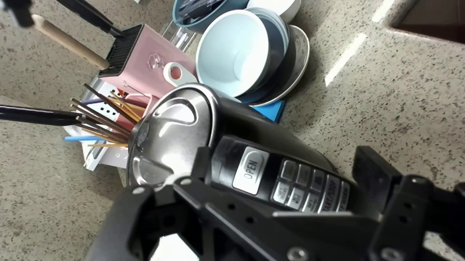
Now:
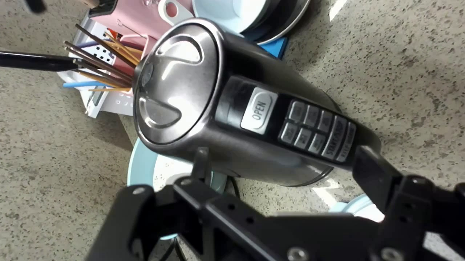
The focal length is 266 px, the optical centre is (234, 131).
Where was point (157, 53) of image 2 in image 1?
[154, 114]
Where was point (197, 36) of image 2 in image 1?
[192, 99]
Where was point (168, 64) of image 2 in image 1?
[163, 125]
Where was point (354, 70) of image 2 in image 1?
[349, 134]
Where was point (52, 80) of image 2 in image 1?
[57, 131]
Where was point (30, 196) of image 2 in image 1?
[10, 254]
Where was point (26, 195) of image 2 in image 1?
[6, 254]
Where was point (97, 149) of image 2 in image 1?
[91, 203]
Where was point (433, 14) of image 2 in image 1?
[422, 85]
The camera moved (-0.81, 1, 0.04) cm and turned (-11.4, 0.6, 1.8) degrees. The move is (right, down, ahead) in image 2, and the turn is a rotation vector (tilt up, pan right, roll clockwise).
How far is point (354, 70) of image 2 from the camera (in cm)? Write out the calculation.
In image 1: (349, 134)
Lens distortion: small
With the camera's turn undone = (349, 134) rotated by (11.4, -0.6, -1.8) degrees = (347, 77)
Parallax in x = 347 - 354 = -7 px, too small to triangulate
Depth ≈ 37.7 cm
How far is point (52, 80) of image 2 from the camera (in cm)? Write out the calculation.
In image 1: (57, 131)
Lens distortion: small
With the camera's turn undone = (57, 131) rotated by (11.4, -0.6, -1.8) degrees = (49, 83)
Parallax in x = 49 - 52 = -3 px, too small to triangulate
Depth ≈ 69.4 cm
